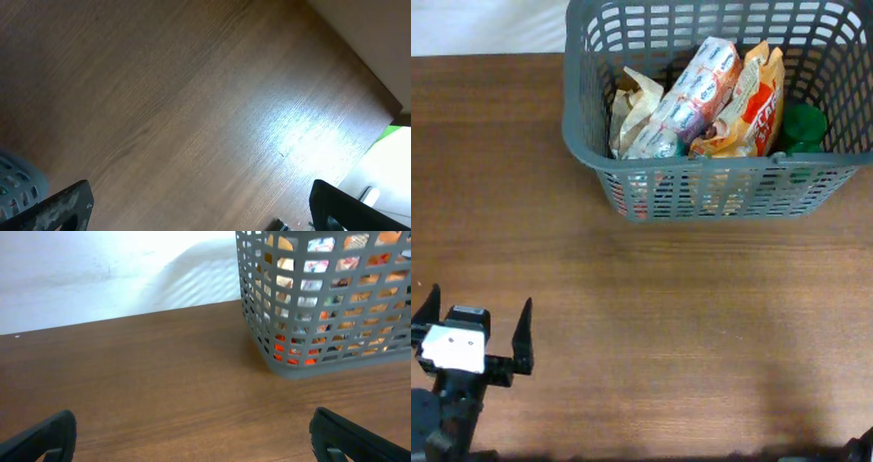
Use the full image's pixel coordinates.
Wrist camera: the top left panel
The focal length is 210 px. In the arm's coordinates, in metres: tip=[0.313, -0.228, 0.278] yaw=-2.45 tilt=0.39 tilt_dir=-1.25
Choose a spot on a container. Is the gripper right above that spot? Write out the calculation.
Container: at (15, 183)
Going straight down, the gripper lands at: (181, 123)
Offset right in the picture ≈ -0.225 m
Offset up in the picture ≈ -0.073 m
Picture right, in the arm's axes = (cos(yaw), sin(yaw)) = (cos(-2.45), sin(-2.45)) = (-0.770, -0.638)
Picture up, in the arm's axes = (-sin(yaw), cos(yaw)) = (0.638, -0.770)
Move = offset right · picture right + offset up · picture up = -0.225 · (-0.770, -0.638) + (-0.073) · (0.638, -0.770) = (0.127, 0.200) m
Target = tip + move = (0.313, -0.228) + (0.127, 0.200) = (0.440, -0.028) m
Distance to move = √(0.127² + 0.200²) = 0.237 m
Lined up (within 0.02 m)? 0.237 ≥ 0.02, so no
